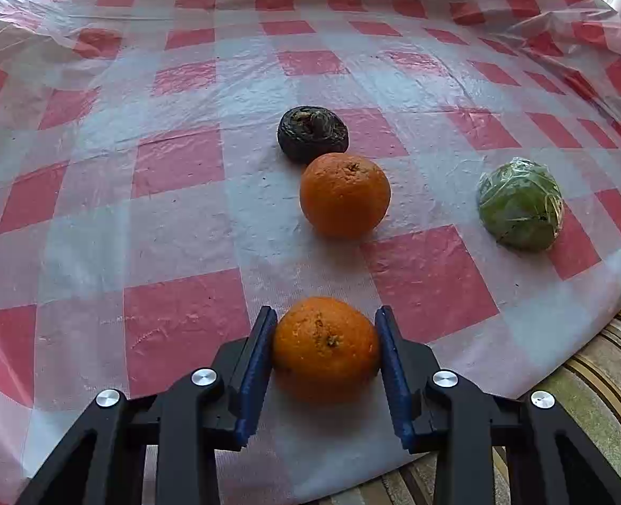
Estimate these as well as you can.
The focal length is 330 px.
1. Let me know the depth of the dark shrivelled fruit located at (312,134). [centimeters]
About 17.0 cm.
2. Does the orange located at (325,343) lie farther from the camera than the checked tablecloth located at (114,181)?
No.
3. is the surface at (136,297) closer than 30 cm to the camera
Yes.
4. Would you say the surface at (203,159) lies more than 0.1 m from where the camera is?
Yes.
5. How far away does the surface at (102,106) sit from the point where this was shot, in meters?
About 0.214 m.
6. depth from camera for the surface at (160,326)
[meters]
About 0.127 m.
